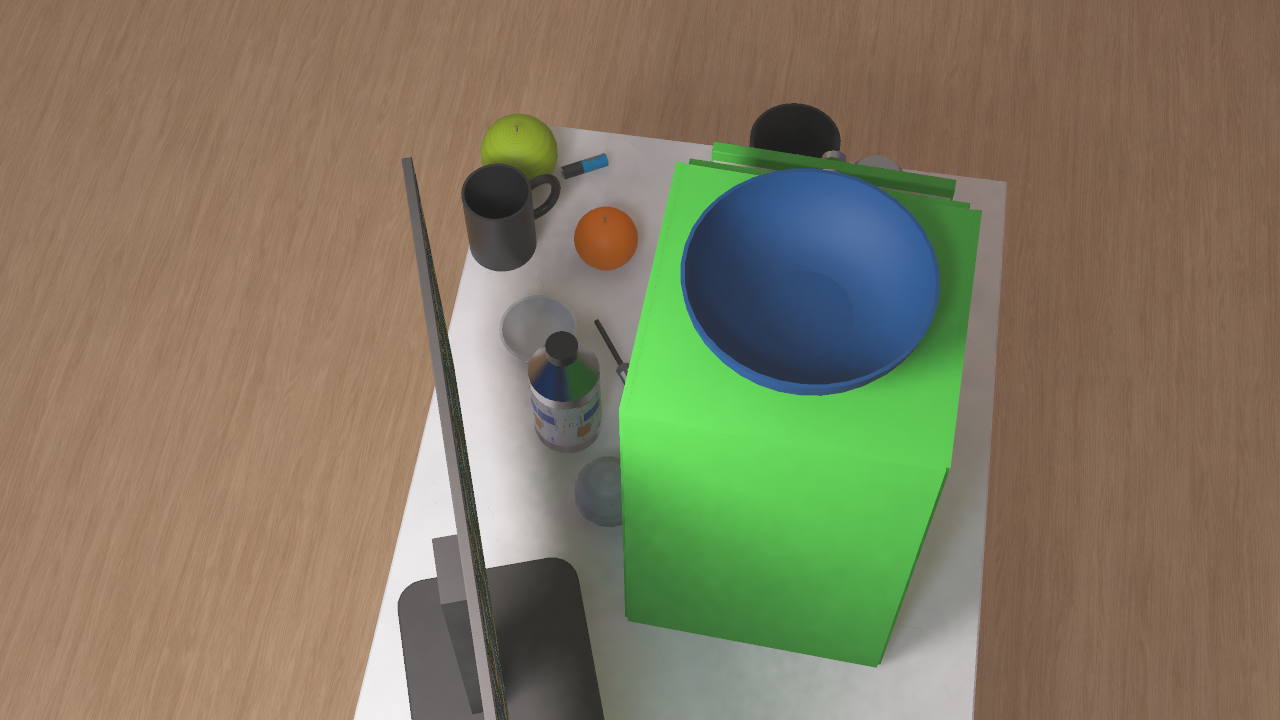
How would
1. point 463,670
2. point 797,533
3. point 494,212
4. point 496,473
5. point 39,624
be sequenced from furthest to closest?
point 39,624, point 494,212, point 496,473, point 463,670, point 797,533

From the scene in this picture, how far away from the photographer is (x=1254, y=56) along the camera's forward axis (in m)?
2.76

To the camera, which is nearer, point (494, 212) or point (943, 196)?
point (943, 196)

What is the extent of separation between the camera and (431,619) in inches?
62.20

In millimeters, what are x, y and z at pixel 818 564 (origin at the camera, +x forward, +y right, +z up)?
(1389, 145, -166)

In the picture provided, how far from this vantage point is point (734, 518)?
1.34 metres

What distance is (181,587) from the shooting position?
232.1 cm

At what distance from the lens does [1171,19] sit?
2.80 m

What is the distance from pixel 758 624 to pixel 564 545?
21.0 centimetres

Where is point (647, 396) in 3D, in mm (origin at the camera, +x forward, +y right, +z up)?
(1235, 5, -26)

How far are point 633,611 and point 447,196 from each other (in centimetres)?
120.7

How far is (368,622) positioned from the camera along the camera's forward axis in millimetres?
2296

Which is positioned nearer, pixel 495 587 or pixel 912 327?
pixel 912 327

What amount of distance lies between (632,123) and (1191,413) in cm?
95.0

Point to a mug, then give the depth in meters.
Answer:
(499, 201), 1.783 meters

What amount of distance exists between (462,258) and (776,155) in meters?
1.10

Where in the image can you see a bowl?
(534, 324)

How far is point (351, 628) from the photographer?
2292 millimetres

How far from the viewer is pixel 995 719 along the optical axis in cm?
222.8
